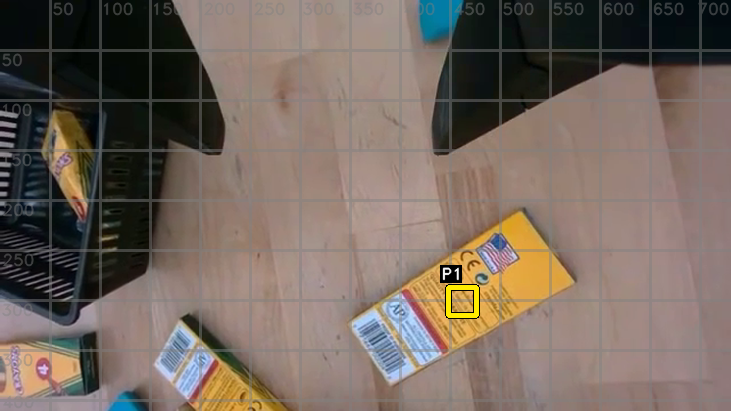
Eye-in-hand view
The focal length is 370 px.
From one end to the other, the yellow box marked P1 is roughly 9.6 cm.
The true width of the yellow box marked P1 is 3.7 cm.
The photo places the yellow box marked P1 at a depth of 16.6 cm.
